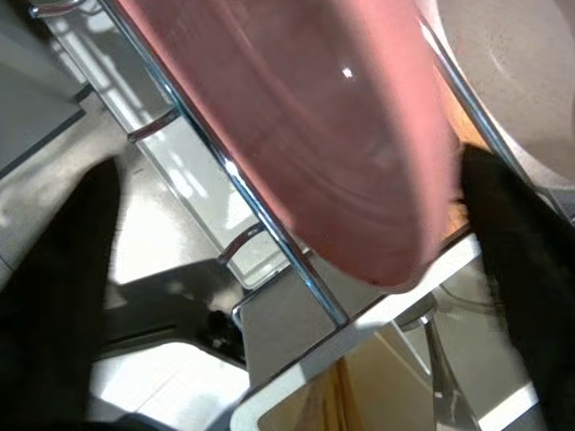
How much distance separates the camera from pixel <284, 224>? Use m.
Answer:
0.219 metres
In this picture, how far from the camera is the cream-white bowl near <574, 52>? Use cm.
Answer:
21.1 centimetres
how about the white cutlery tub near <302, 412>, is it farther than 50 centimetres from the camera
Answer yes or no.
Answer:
no
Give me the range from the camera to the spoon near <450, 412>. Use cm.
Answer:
21.7 centimetres
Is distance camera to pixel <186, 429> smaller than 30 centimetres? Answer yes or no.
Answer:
no
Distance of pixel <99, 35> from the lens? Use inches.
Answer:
23.5 inches
